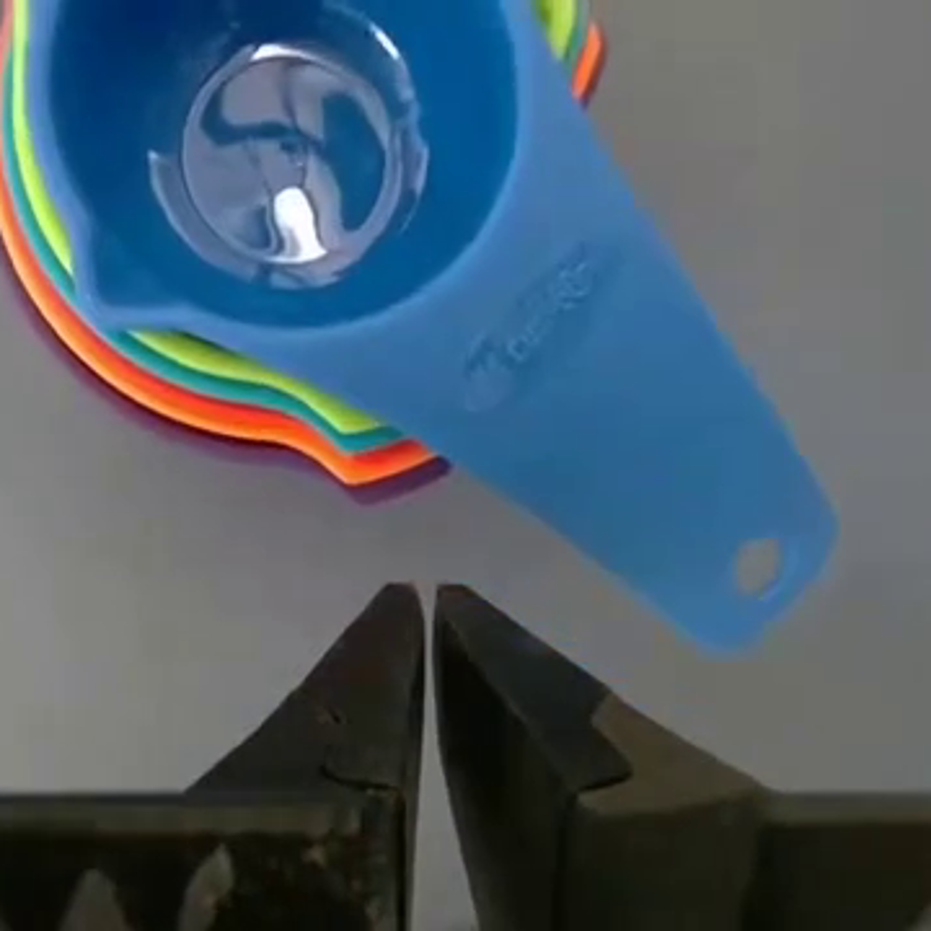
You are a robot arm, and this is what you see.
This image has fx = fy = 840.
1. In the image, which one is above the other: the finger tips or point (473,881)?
the finger tips
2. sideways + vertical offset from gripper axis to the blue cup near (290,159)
2.0 cm left and 5.7 cm up
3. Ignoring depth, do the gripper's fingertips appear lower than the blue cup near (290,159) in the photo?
yes
